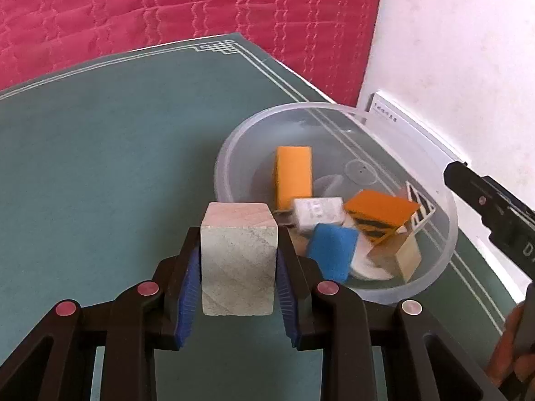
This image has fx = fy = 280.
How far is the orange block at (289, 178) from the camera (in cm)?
25.0
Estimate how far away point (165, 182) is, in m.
0.258
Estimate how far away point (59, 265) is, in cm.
18.4
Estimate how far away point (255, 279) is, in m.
0.106
